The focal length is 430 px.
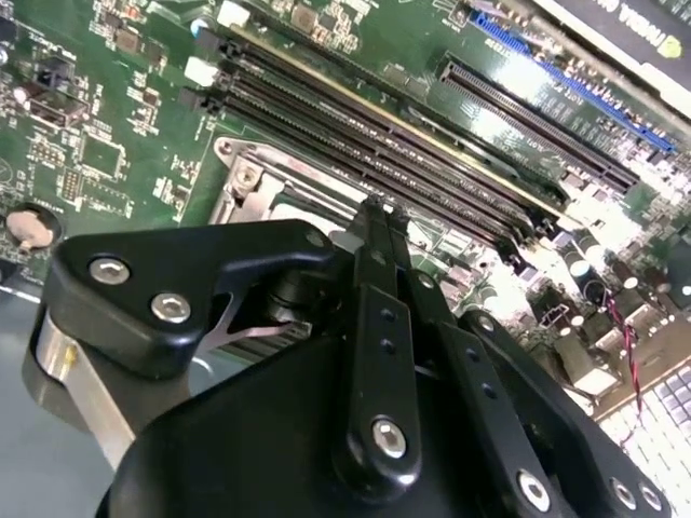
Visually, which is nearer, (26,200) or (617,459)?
(617,459)

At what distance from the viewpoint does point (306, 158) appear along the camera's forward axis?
172 mm

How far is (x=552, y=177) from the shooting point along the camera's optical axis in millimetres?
174

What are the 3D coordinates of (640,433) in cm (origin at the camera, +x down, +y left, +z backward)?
(7.8, -13.2, -18.8)

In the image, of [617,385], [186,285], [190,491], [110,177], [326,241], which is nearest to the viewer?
[190,491]

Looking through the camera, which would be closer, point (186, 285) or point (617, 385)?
point (186, 285)

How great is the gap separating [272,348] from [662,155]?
7.82 inches

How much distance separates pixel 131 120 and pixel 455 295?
162 mm

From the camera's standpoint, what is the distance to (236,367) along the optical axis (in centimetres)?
24.2

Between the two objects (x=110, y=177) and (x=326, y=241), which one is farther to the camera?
(x=110, y=177)

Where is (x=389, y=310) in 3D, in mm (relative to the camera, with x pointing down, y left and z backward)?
(12, -10, -94)

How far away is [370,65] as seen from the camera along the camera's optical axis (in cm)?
15.3

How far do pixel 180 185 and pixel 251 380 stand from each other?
5.34 inches

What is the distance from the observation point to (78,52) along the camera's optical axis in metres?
0.15

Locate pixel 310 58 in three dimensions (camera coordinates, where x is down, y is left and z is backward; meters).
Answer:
(-0.068, 0.011, -0.145)

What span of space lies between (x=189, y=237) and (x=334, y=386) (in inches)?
1.71

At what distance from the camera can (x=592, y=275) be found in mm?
198

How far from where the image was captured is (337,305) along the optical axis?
110mm

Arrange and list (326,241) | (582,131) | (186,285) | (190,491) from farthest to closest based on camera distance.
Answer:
(582,131) > (326,241) > (186,285) > (190,491)

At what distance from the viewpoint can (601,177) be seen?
0.16 metres

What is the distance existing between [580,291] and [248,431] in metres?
0.19

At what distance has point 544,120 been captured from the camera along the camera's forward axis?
15.2 centimetres

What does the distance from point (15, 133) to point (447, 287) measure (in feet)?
0.64
